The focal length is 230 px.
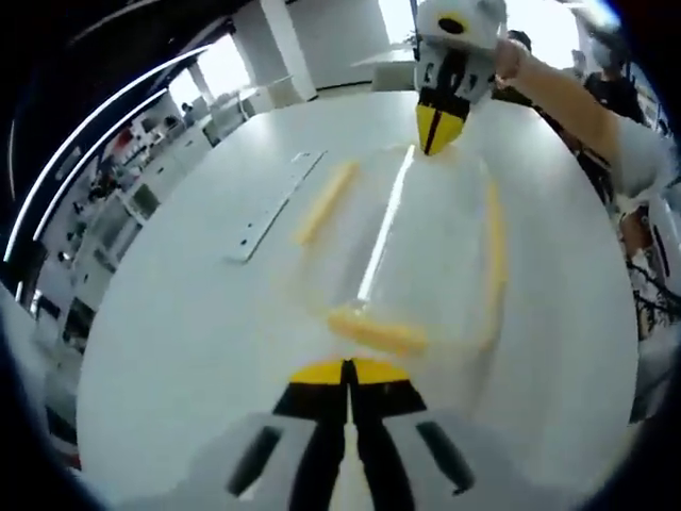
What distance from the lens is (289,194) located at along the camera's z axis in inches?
13.78

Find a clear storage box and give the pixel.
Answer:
[426,256]

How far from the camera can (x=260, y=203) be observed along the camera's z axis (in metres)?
0.359

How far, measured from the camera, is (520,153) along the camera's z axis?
0.954 ft

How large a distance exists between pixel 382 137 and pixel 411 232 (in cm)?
25.7

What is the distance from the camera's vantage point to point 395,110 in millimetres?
488

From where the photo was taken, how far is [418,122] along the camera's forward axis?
17.6 cm

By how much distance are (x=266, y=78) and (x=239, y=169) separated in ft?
13.991

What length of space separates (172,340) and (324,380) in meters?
0.294

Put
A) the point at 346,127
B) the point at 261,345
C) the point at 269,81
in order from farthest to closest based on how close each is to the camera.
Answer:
the point at 269,81
the point at 346,127
the point at 261,345

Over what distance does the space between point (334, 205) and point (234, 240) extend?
0.164 m

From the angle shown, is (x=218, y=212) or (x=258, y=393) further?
(x=218, y=212)

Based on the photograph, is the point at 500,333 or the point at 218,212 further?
the point at 218,212

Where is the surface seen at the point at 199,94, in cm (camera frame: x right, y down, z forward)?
(-319.2, -352.1, 313.8)

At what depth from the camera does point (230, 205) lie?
38.7 cm

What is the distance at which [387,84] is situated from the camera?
167.2 cm

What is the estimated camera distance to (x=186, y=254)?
1.108 feet

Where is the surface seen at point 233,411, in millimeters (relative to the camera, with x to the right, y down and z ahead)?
(-115, 160, 168)

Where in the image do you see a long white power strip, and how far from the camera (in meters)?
(271, 207), 0.341 meters
